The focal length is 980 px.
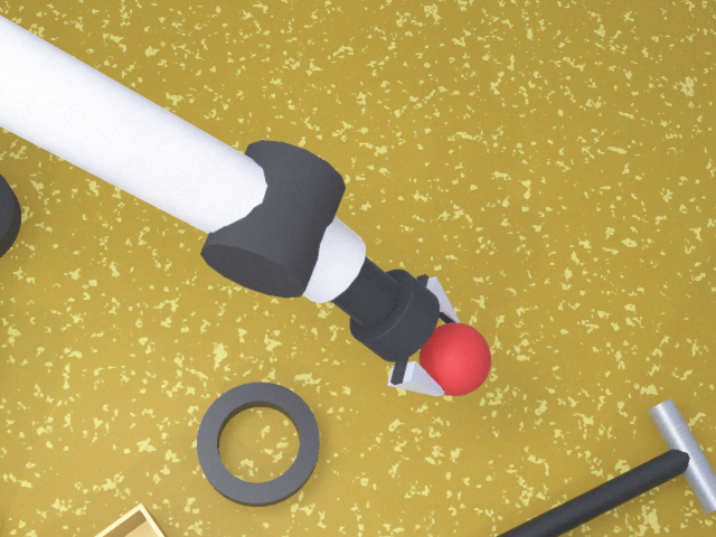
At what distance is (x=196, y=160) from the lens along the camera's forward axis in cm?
69.6

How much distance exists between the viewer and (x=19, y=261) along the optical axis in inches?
38.84

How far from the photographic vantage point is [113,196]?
1.02 m

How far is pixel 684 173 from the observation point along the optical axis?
1.07 metres

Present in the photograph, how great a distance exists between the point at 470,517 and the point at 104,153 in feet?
1.59

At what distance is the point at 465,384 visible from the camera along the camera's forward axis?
0.85 meters

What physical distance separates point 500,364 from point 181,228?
1.153 feet

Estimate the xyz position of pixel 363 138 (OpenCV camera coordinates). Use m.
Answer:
(0.006, -0.141, 1.059)

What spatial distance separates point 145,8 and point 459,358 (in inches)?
21.88

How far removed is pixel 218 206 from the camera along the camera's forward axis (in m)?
0.71

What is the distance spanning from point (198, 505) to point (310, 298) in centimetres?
25.6

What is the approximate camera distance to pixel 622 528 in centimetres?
92.3

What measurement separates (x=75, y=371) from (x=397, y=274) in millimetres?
339

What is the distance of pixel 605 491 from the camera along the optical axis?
910 mm

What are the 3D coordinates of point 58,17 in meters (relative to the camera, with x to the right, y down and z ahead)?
(-0.329, -0.276, 1.092)

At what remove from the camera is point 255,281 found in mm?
760

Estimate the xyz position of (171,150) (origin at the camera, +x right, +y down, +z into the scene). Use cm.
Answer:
(-12.9, -8.2, 68.7)

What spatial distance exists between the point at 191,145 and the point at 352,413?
358 mm
